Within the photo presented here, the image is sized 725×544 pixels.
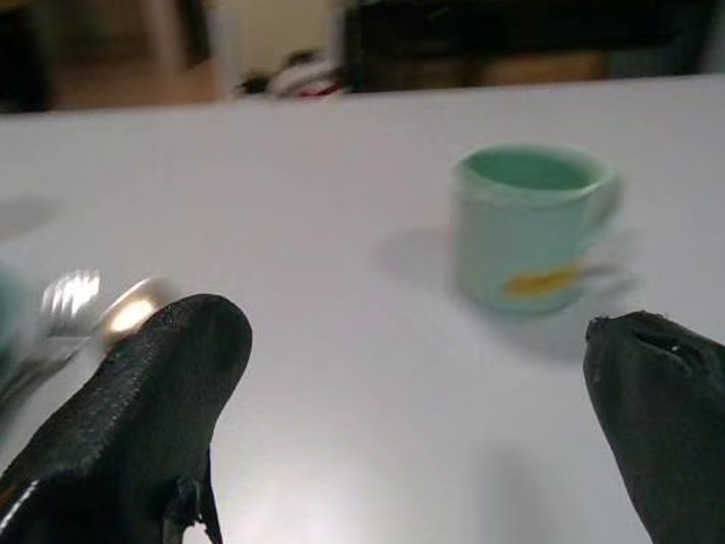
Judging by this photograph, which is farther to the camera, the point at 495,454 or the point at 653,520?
the point at 495,454

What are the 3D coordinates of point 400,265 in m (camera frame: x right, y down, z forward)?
(0.025, -0.004, 0.366)

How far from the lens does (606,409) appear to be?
0.09 metres

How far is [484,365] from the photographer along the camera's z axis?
28.7 cm

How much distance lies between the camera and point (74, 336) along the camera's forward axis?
0.30m

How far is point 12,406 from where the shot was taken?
0.26 metres

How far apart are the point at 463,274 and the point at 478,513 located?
0.14m

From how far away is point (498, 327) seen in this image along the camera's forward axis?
12.32 inches

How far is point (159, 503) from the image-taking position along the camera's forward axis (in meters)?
0.07

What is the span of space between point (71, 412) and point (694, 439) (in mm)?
76

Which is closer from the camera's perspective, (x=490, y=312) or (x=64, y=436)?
(x=64, y=436)

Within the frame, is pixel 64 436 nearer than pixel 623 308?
Yes

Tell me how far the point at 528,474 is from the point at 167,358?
7.56 inches

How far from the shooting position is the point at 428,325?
316 mm

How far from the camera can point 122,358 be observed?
0.07 meters

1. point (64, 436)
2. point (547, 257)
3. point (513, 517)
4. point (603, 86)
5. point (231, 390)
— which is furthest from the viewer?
point (603, 86)

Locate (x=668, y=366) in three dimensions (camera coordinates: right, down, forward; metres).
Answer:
(0.042, 0.013, 0.076)

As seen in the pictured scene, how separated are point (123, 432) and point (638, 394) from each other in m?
0.07

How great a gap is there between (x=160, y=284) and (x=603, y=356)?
1.011 ft

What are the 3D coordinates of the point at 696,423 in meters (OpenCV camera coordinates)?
(0.043, 0.019, 0.070)

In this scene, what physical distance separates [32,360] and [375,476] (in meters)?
0.19

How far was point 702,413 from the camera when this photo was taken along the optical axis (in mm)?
69

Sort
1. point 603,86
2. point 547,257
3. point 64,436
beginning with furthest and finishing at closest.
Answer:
1. point 603,86
2. point 547,257
3. point 64,436
